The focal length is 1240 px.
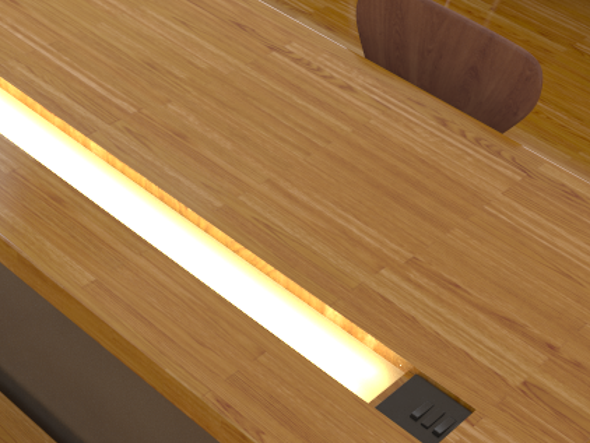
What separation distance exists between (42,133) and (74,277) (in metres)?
0.36

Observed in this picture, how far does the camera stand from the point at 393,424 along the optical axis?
1.50 meters

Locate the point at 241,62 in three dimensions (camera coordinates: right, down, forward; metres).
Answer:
(-0.09, -0.27, 2.09)

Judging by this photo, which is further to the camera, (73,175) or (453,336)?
(73,175)

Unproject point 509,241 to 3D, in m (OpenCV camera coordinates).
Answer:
(0.31, 0.03, 1.80)

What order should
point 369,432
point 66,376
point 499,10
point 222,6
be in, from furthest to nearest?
point 499,10 > point 222,6 > point 66,376 > point 369,432

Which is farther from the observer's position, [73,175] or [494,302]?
[73,175]

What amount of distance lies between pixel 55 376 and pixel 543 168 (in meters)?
0.81

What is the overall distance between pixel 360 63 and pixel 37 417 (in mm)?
794

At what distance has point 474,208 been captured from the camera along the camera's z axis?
1846 millimetres

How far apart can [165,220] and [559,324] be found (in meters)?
0.57

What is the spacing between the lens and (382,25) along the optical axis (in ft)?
7.25

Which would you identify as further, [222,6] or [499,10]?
[499,10]

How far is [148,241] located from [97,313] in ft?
0.60

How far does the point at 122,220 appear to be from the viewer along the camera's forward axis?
177cm

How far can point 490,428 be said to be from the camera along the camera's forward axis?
4.98 feet

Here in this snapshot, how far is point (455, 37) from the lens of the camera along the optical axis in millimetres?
2127

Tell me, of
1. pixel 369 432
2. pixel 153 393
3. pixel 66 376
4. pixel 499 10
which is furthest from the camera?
pixel 499 10

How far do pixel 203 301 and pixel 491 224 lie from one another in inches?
18.1

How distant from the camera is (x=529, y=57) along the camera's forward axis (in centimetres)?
203

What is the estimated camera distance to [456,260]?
5.74 ft

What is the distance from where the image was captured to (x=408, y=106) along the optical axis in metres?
2.04

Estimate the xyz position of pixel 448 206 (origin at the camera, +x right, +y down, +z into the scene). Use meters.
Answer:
(0.23, -0.02, 1.84)
